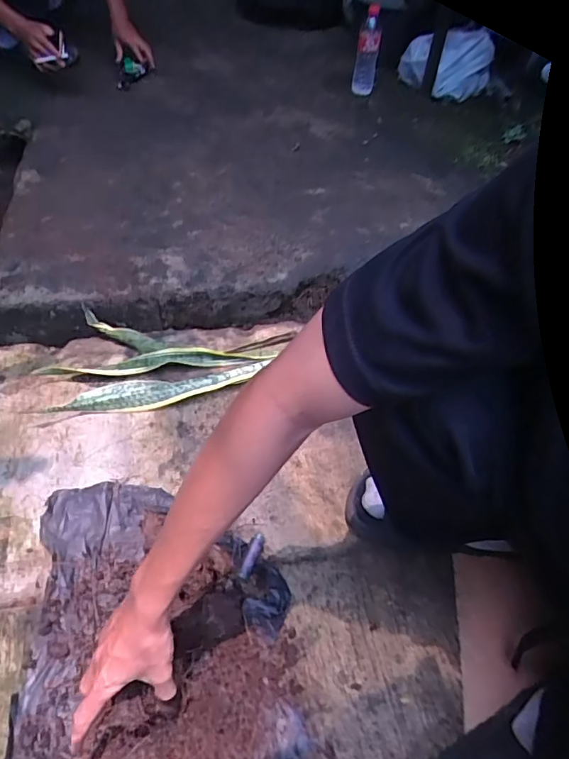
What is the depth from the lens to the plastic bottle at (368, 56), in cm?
131.5
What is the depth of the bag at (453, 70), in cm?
137.4
